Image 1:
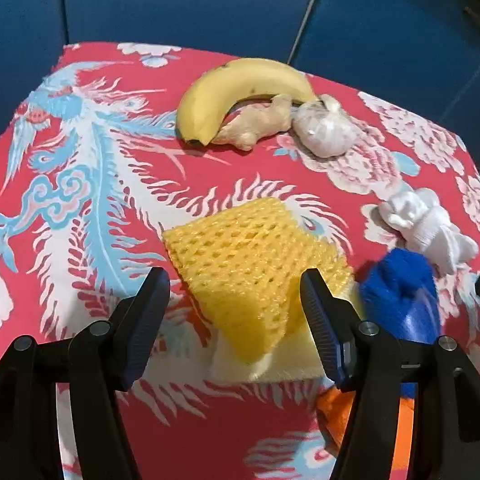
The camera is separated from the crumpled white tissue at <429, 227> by 17 centimetres.
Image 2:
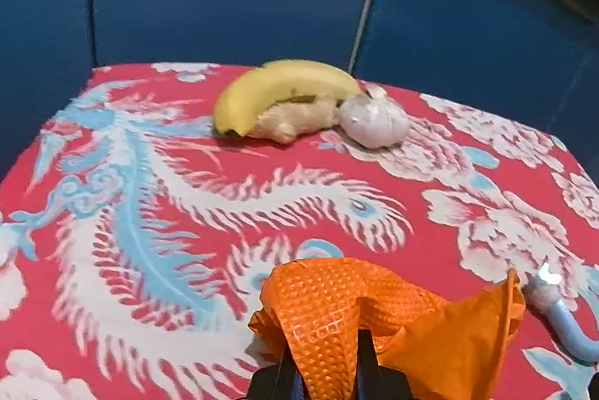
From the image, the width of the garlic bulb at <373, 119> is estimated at 5 centimetres.
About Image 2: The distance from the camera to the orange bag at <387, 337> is 12 centimetres.
